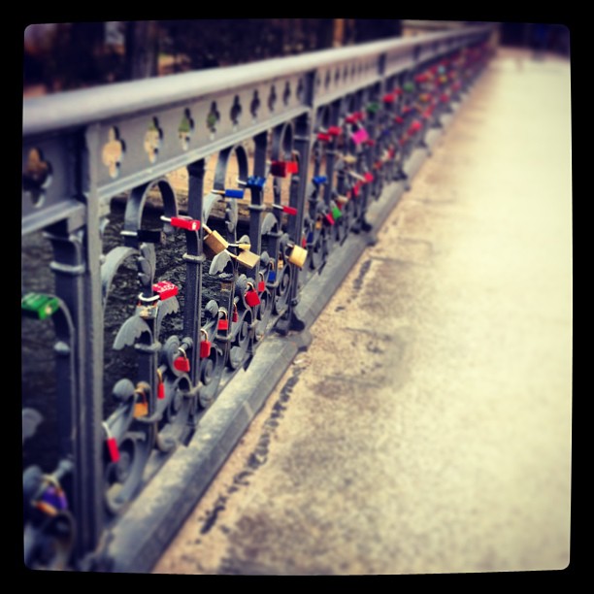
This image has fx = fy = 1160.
true width of the green padlock at (x=39, y=305) - 0.04 metres
depth at the red padlock at (x=111, y=445) - 1.92 metres
the padlock at (x=51, y=497) aperture needed - 0.04 metres
length estimate for the red padlock at (x=111, y=445) - 0.07 metres
the padlock at (x=51, y=497) longest dimension - 0.06 metres
the padlock at (x=51, y=497) depth - 1.77 metres
